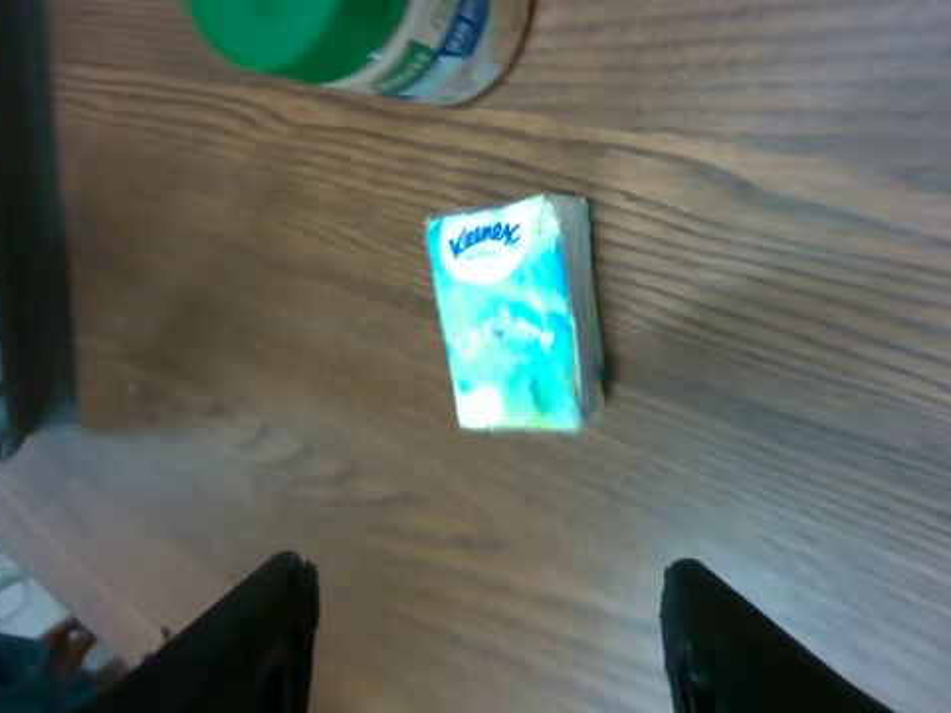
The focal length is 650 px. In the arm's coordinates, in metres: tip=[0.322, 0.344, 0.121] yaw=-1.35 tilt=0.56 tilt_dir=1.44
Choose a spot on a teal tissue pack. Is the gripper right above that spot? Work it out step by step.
Teal tissue pack: pixel (512, 254)
Where the gripper would land: (716, 379)
Gap right in the image ≈ -0.058 m
Gap up in the image ≈ 0.039 m
Image right, in the arm's axes = (cos(yaw), sin(yaw)) = (cos(-1.35), sin(-1.35)) = (0.219, -0.976)
Image up, in the arm's axes = (-sin(yaw), cos(yaw)) = (0.976, 0.219)
Move = gap right × image right + gap up × image up = -0.058 × (0.219, -0.976) + 0.039 × (0.976, 0.219) = (0.025, 0.065) m
Goal = tip + move = (0.322, 0.344) + (0.025, 0.065) = (0.347, 0.409) m
Length of the move = √(0.025² + 0.065²) = 0.070 m
Lined up (within 0.02 m)? 0.070 ≥ 0.02, so no
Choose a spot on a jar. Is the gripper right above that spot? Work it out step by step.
Jar: pixel (419, 50)
Where the gripper would land: (716, 379)
Gap right in the image ≈ -0.076 m
Gap up in the image ≈ 0.095 m
Image right, in the arm's axes = (cos(yaw), sin(yaw)) = (cos(-1.35), sin(-1.35)) = (0.219, -0.976)
Image up, in the arm's axes = (-sin(yaw), cos(yaw)) = (0.976, 0.219)
Move = gap right × image right + gap up × image up = -0.076 × (0.219, -0.976) + 0.095 × (0.976, 0.219) = (0.076, 0.095) m
Goal = tip + move = (0.322, 0.344) + (0.076, 0.095) = (0.398, 0.439) m
Length of the move = √(0.076² + 0.095²) = 0.122 m
Lined up (within 0.02 m)? 0.122 ≥ 0.02, so no
